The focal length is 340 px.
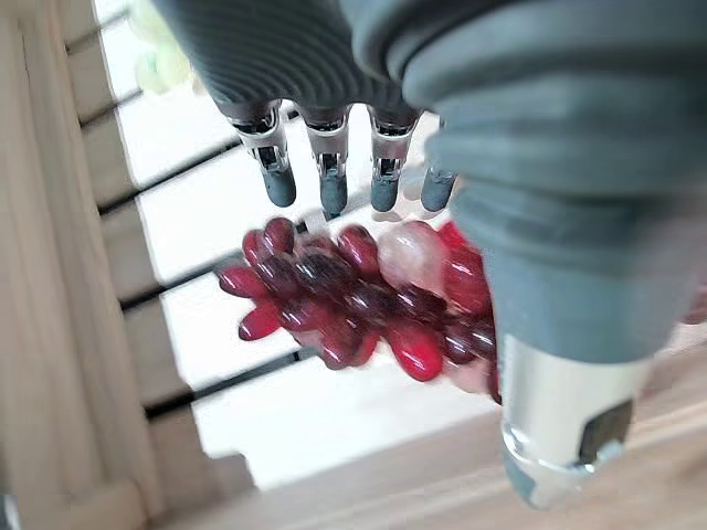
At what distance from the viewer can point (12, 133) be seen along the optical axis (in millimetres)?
219

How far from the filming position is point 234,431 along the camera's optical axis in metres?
0.22

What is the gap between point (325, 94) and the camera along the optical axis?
84 mm

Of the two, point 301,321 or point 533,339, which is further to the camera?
point 301,321

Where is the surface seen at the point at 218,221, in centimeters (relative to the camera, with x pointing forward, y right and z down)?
(24.1, -9.9, -4.6)

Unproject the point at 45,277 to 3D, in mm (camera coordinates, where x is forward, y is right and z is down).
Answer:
(210, -191, -6)

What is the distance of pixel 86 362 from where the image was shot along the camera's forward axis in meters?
0.21

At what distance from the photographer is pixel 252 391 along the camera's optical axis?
8.85 inches

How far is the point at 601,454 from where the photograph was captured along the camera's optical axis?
3.02 inches

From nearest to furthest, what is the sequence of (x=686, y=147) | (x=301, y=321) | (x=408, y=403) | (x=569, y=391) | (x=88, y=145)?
(x=686, y=147), (x=569, y=391), (x=301, y=321), (x=408, y=403), (x=88, y=145)

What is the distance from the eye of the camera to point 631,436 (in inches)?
5.95

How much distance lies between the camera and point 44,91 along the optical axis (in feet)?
0.81

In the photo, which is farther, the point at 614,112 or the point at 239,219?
the point at 239,219

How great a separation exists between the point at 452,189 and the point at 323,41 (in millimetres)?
100

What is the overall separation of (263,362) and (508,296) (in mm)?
189

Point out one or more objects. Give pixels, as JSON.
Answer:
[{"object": "grapes", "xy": [354, 297]}]

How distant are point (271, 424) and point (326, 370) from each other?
5.0 centimetres

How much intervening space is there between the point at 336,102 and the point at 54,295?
22.5 centimetres
